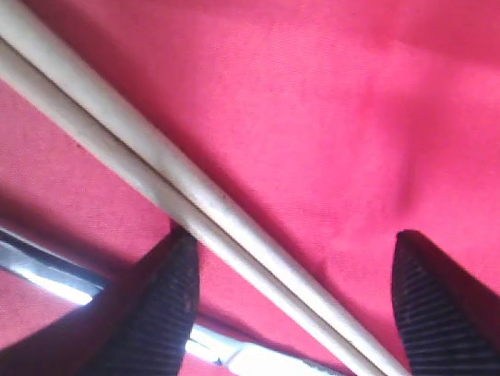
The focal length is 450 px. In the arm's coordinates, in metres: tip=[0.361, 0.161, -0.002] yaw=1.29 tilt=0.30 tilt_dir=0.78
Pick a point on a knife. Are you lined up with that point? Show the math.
Knife: at (41, 278)
Where the gripper would land: (291, 243)
Offset right in the image ~ -0.062 m
Offset up in the image ~ 0.004 m
Image right, in the arm's axes = (cos(yaw), sin(yaw)) = (cos(1.29), sin(1.29)) = (0.277, 0.961)
Image up, in the arm's axes = (-sin(yaw), cos(yaw)) = (-0.961, 0.277)
Move = offset right * image right + offset up * image up = -0.062 * (0.277, 0.961) + 0.004 * (-0.961, 0.277) = (-0.021, -0.058) m
Goal = tip + move = (0.361, 0.161) + (-0.021, -0.058) = (0.340, 0.103) m
Distance to move = sqrt((-0.021)**2 + (-0.058)**2) = 0.062 m
Lined up (within 0.02 m)? 0.062 >= 0.02, so no
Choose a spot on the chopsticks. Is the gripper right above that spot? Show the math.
Chopsticks: at (139, 154)
Where the gripper would land: (291, 243)
Offset right in the image ~ -0.036 m
Offset up in the image ~ 0.033 m
Image right, in the arm's axes = (cos(yaw), sin(yaw)) = (cos(1.29), sin(1.29)) = (0.277, 0.961)
Image up, in the arm's axes = (-sin(yaw), cos(yaw)) = (-0.961, 0.277)
Move = offset right * image right + offset up * image up = -0.036 * (0.277, 0.961) + 0.033 * (-0.961, 0.277) = (-0.042, -0.025) m
Goal = tip + move = (0.361, 0.161) + (-0.042, -0.025) = (0.319, 0.136) m
Distance to move = sqrt((-0.042)**2 + (-0.025)**2) = 0.049 m
Lined up (within 0.02 m)? 0.049 >= 0.02, so no
